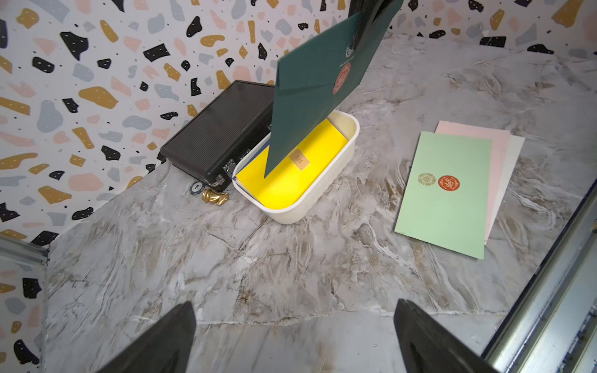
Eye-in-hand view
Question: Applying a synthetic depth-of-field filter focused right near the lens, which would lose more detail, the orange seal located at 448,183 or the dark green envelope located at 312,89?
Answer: the orange seal

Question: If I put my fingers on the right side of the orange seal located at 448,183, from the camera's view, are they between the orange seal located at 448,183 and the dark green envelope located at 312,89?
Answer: no

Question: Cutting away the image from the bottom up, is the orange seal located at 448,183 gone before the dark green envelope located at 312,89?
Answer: yes

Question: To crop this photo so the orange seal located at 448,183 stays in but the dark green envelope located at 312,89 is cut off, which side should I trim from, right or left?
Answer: left

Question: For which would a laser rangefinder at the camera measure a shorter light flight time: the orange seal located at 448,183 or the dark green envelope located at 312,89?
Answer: the dark green envelope

